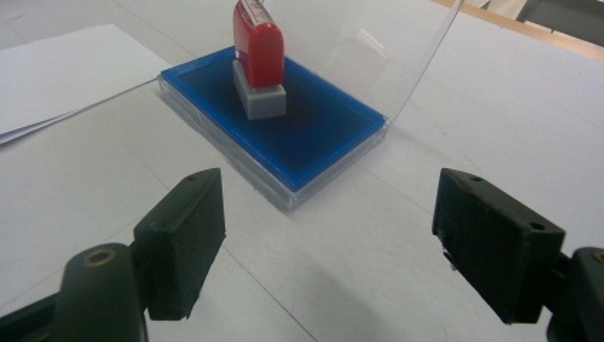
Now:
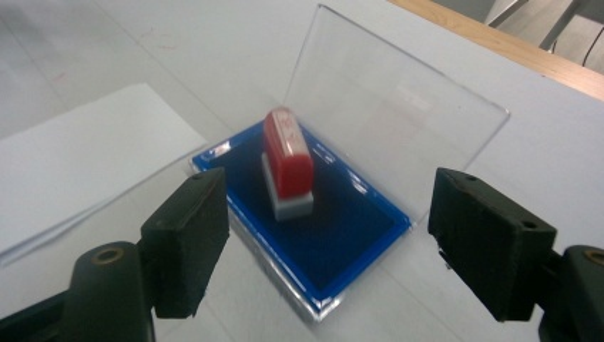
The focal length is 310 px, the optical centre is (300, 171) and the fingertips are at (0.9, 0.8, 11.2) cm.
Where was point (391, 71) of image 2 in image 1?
out of view
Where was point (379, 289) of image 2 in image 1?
[357, 183]
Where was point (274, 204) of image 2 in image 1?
[245, 100]
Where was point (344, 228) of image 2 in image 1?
[318, 125]
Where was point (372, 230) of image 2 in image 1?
[347, 126]
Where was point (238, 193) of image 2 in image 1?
[209, 100]
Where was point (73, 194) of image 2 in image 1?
[30, 109]
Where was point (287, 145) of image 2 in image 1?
[257, 18]
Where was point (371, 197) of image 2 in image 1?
[344, 101]
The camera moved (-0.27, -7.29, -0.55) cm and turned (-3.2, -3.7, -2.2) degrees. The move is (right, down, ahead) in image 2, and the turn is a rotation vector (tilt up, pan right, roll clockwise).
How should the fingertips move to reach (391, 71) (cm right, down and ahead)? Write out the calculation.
Match in image 1: out of view, so can't triangulate
Depth: about 21.0 cm
Right of the camera = (x - centre x) * depth / focal length = (391 - 300) * 21.0 / 310 = 6.2 cm
Down from the camera = (y - centre y) * depth / focal length = (71 - 171) * 21.0 / 310 = -6.8 cm
From the fingertips = (right, down, depth) - fingertips = (6.2, -6.8, 21.0) - (0.9, 0.8, 11.2) = (5.3, -7.6, 9.8) cm
If I closed now, would that point be between the fingertips? no
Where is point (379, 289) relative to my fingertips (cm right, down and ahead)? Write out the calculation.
Match in image 1: (357, 183)
Lens distortion: small
Without the rotation = (357, 183) rotated by (3.2, 3.7, 2.2) degrees = (378, 168)
Disparity in y = 168 - 289 = -121 px
Pixels from centre = 168 - 171 = -3 px
Depth = (focal length * move down - pixels from centre * move ahead) / disparity = (310 * (-7.29) - (-3) * (-0.55)) / (-121) = (-2259.9 - 1.65) / (-121) = -2261.55 / (-121) = 18.7 cm
Right of the camera = (x - centre x) * depth / focal length = (379 - 300) * 18.7 / 310 = 4.8 cm
Down from the camera = (y - centre y) * depth / focal length = (289 - 171) * 18.7 / 310 = 7.1 cm
From the fingertips = (right, down, depth) - fingertips = (4.8, 7.1, 18.7) - (0.9, 0.8, 11.2) = (3.9, 6.3, 7.5) cm
If I closed now, would that point be between the fingertips? no
